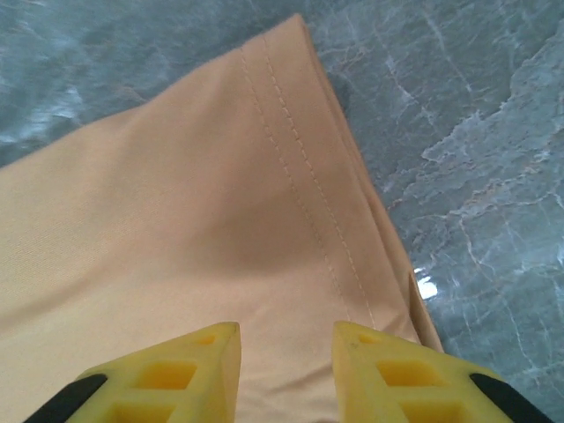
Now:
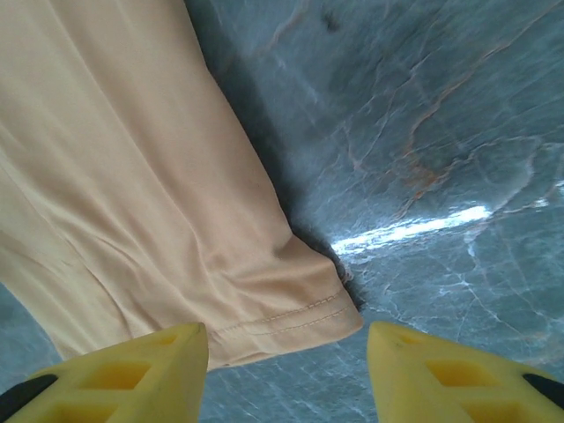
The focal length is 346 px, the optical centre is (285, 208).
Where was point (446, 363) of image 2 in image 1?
on the gripper
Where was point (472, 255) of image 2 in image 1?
out of view
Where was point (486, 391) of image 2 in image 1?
on the gripper
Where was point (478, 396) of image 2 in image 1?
on the gripper
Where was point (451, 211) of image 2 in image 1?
out of view
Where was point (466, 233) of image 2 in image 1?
out of view
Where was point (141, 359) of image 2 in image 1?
on the gripper
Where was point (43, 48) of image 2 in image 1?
out of view
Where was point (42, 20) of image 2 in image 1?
out of view
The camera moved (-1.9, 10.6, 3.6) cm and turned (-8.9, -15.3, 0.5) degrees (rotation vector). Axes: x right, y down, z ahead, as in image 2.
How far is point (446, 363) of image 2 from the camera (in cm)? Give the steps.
Match in image 1: it moves with the camera, so can't triangulate
Depth by eye ≈ 7.0 cm
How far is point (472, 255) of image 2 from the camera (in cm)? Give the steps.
Match in image 1: out of view, so can't triangulate
Depth by eye ≈ 12.7 cm
